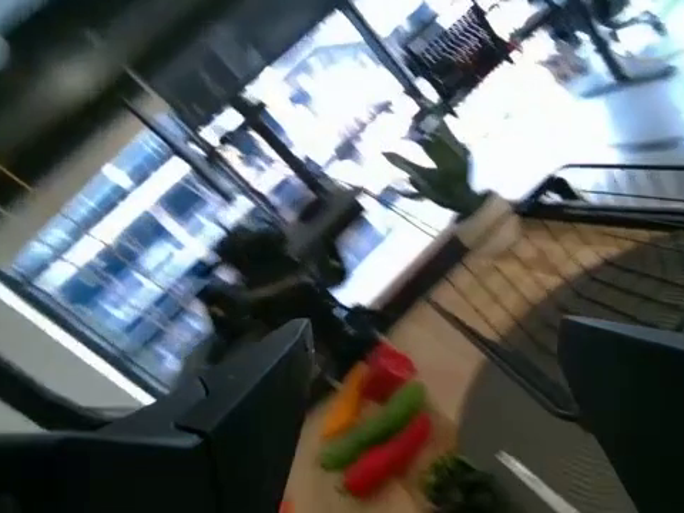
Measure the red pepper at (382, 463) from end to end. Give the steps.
Physical size ≈ 11.7 cm
Opposite edges: (346, 489), (431, 429)
Apparent size = √((431 - 346)² + (489 - 429)²) = 104 px
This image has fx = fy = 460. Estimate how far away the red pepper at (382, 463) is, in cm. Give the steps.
Distance = focal length × physical size / apparent size = 460 × 11.7 / 104 = 51.8 cm
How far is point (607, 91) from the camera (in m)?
3.228
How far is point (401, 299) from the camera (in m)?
0.833
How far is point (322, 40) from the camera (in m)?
3.127
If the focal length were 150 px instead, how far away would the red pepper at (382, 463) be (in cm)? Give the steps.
Distance = focal length × physical size / apparent size = 150 × 11.7 / 104 = 16.9 cm
